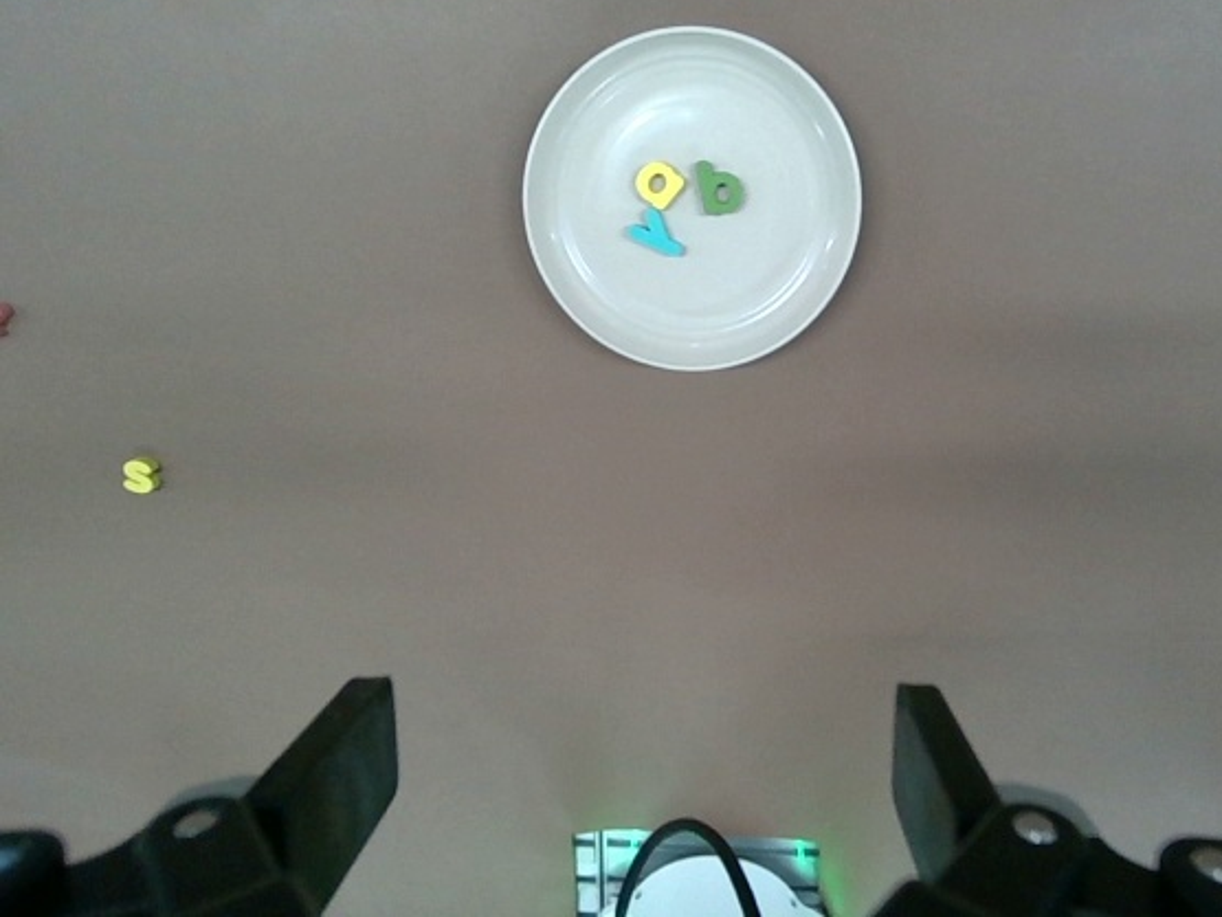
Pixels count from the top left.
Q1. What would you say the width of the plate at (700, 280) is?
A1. Approximately 198 millimeters

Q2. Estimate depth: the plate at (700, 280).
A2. Approximately 533 millimeters

